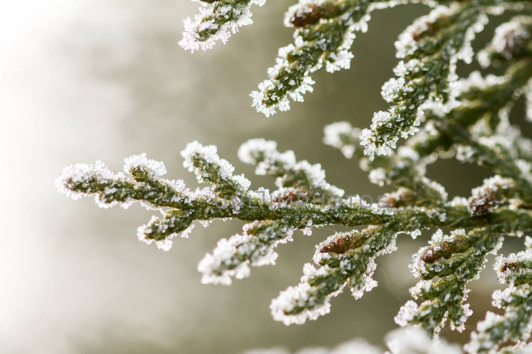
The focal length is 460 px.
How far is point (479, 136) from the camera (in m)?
0.054
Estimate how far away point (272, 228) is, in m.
0.065
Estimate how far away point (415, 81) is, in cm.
6.3
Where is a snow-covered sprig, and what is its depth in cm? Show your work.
Pixel: (424, 73)
Edge pixels: (370, 157), (468, 3)
Apparent size = √((468 − 370)² + (157 − 3)²) = 183 px
Physical size ≈ 2.4 cm
Depth = focal length × physical size / apparent size = 460 × 2.4 / 183 = 6.0 cm
